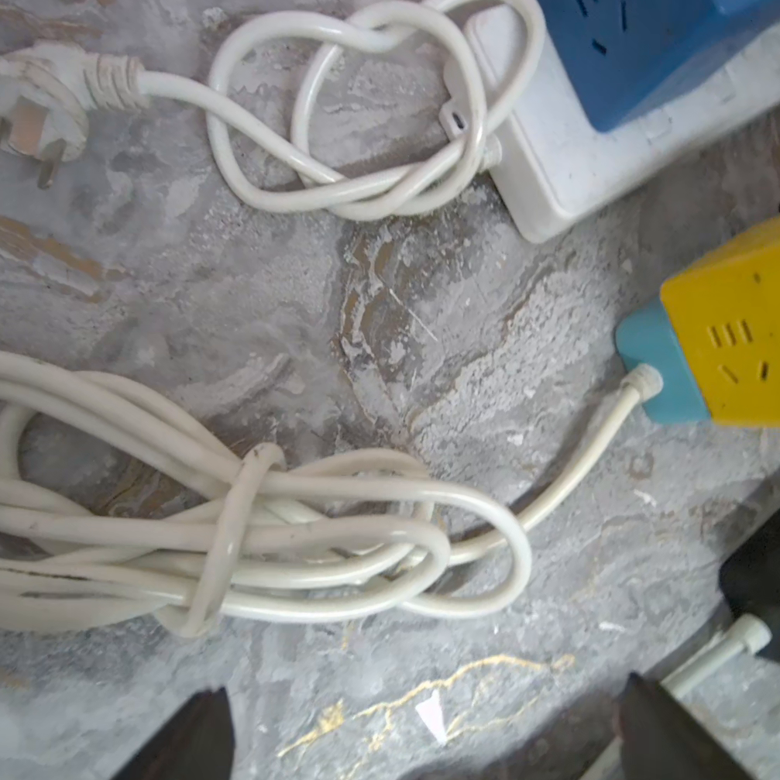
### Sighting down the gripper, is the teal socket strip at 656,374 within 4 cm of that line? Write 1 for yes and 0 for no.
0

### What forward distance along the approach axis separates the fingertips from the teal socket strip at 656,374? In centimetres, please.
13.7 cm

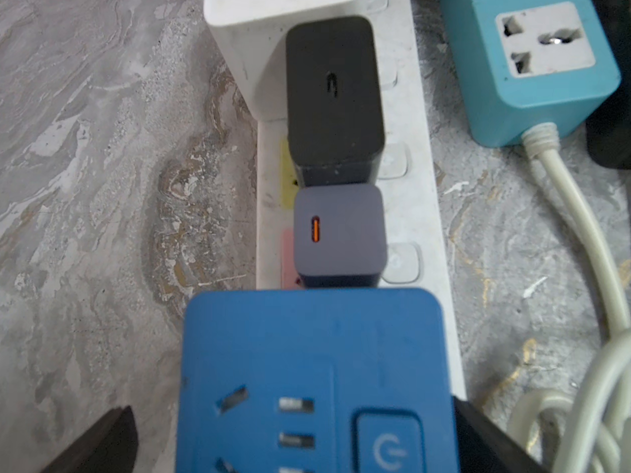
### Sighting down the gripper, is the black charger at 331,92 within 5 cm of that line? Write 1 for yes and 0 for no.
0

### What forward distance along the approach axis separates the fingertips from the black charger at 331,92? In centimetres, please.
4.9 cm

